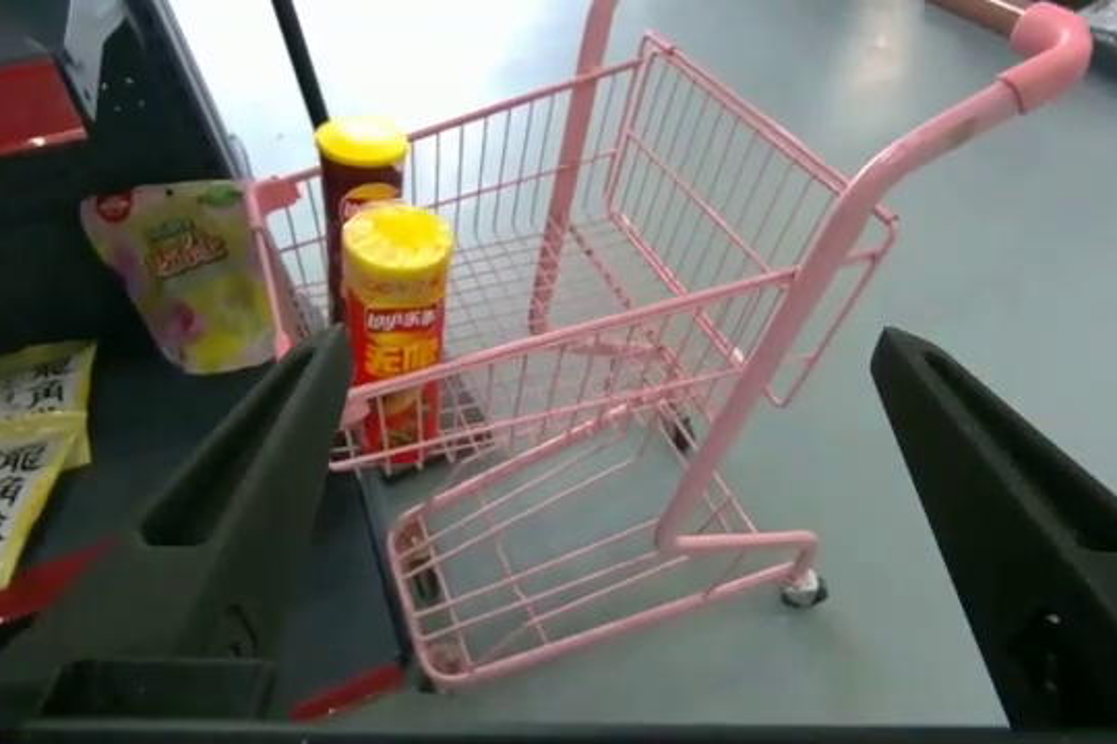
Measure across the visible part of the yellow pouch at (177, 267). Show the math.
Actual span ~ 20.1 cm
Opposite edges: (160, 185), (200, 375)
Span in pixels = sqrt((200 - 160)**2 + (375 - 185)**2) = 194 px
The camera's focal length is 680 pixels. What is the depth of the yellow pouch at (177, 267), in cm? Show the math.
Distance from the camera = focal length * actual span / span in pixels = 680 * 20.1 / 194 = 70.5 cm
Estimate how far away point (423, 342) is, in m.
0.468
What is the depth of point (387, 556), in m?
1.030
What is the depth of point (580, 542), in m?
1.176
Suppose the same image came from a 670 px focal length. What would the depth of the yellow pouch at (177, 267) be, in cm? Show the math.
Distance from the camera = focal length * actual span / span in pixels = 670 * 20.1 / 194 = 69.4 cm
